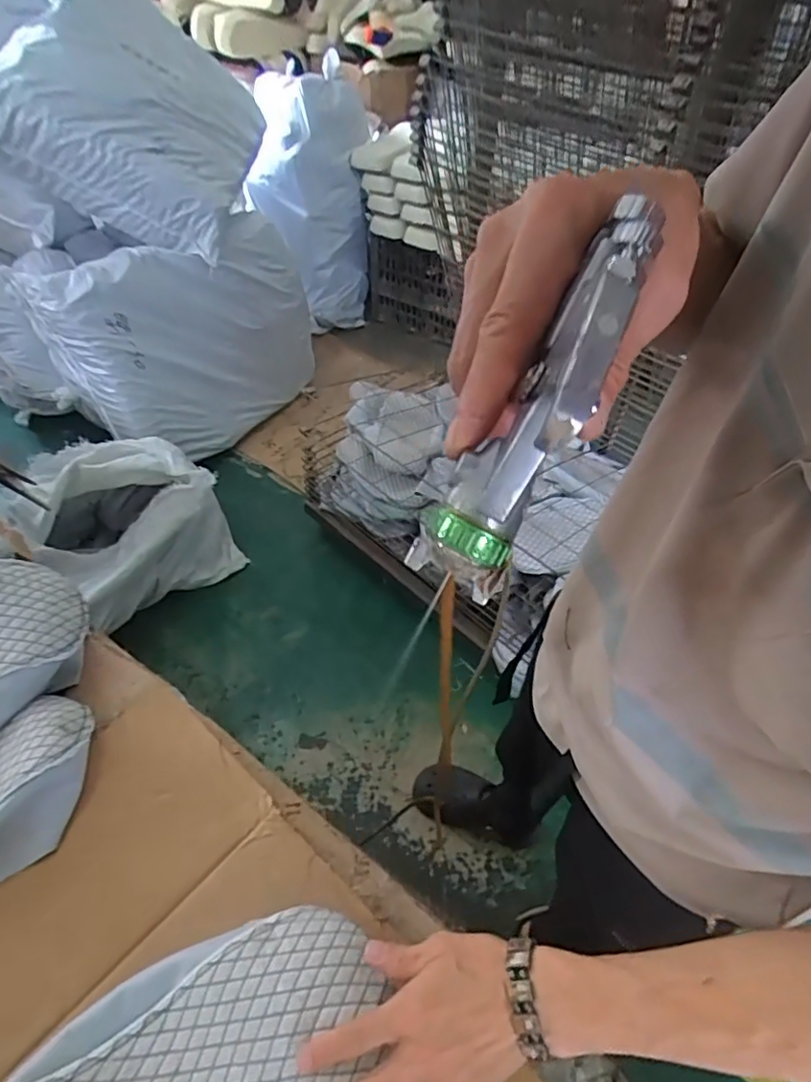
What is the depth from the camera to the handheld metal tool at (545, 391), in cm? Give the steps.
Opposite edges: (661, 211), (440, 570)
Physical span across the view ≈ 13.1 cm
Span in the image = √((661 − 440)² + (570 − 211)²) = 422 px
Focal length ≈ 580 px
Depth = focal length × physical span / span in the image = 580 × 13.1 / 422 = 18.0 cm
